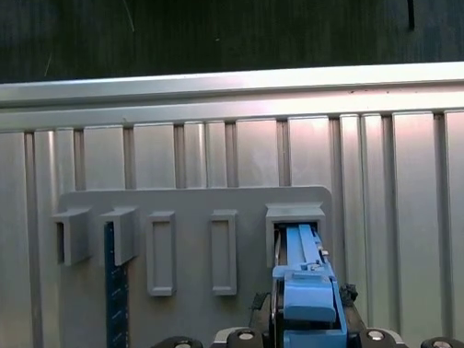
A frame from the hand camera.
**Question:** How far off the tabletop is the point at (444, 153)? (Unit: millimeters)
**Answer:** Approx. 0 millimetres.

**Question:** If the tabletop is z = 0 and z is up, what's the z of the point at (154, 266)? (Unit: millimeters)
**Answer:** Approx. 15 millimetres.

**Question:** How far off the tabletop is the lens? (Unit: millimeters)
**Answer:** Approx. 278 millimetres.

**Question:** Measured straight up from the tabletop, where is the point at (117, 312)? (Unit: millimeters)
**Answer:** Approx. 23 millimetres.

